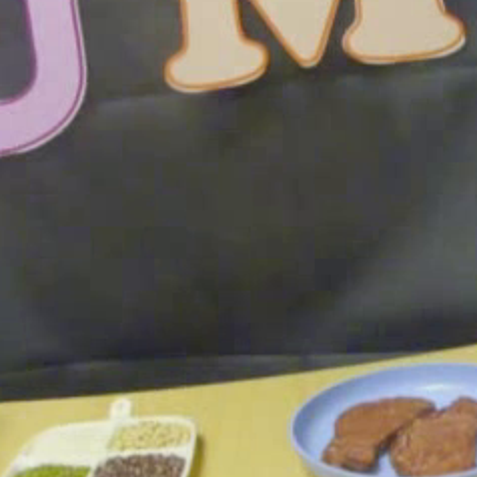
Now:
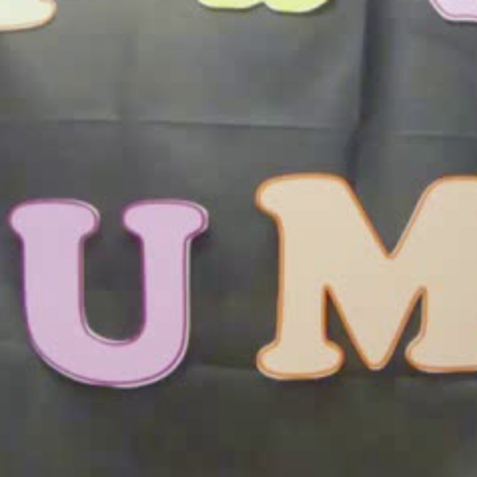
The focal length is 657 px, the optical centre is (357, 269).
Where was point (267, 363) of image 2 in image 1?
[178, 75]
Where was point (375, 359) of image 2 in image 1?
[307, 54]
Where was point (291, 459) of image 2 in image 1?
[229, 201]
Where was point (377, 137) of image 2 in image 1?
out of view
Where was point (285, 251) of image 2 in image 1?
out of view
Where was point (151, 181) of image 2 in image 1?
out of view
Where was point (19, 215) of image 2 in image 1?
out of view
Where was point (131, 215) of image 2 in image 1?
out of view
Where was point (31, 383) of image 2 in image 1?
out of view
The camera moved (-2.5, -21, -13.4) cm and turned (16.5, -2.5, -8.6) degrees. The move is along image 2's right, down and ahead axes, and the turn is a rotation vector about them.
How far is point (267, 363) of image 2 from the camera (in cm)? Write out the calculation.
Match in image 1: (178, 75)
Lens distortion: too large to triangulate
Depth by eye ≈ 94.2 cm
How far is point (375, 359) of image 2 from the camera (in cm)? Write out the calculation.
Match in image 1: (307, 54)
Lens distortion: too large to triangulate
Depth by eye ≈ 95.3 cm
